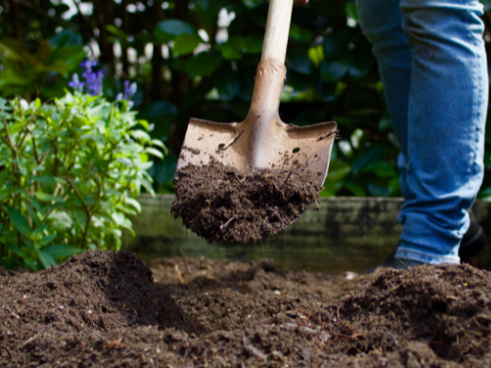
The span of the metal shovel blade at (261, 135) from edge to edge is 18 cm.
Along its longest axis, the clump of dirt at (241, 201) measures 22 cm.
